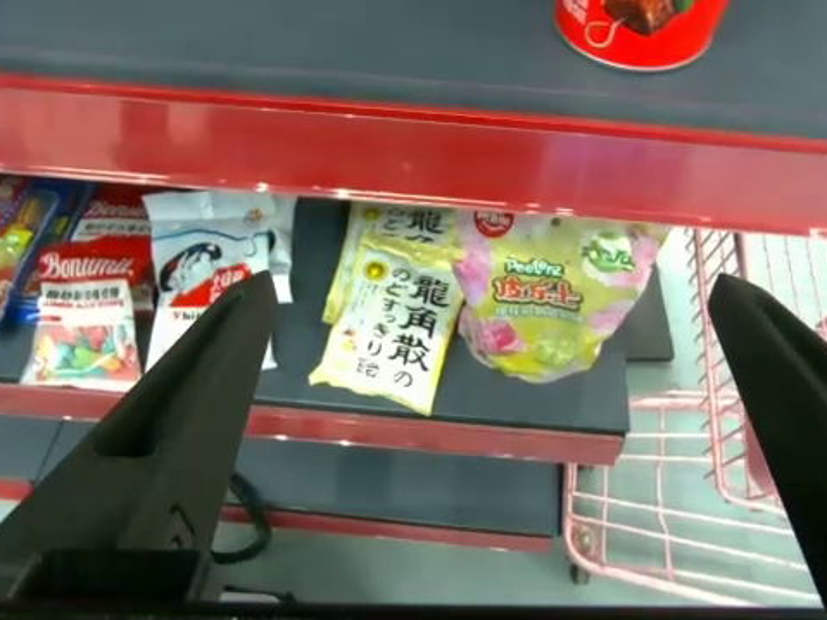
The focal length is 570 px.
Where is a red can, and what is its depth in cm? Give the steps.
Position in the image: (643, 35)
Endpoints: (563, 35), (712, 35)
Span in the image = 712 − 563 = 149 px
Physical span ≈ 5.6 cm
Depth = focal length × physical span / span in the image = 570 × 5.6 / 149 = 21.4 cm
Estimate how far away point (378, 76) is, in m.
0.217
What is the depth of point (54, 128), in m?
0.229
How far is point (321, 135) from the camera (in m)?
0.222
